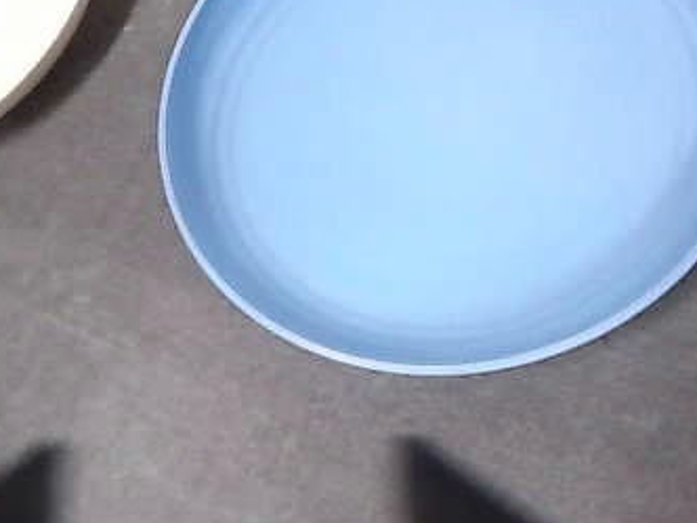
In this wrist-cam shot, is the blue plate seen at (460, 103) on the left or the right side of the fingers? right
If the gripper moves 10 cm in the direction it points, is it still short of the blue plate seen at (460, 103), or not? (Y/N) Y
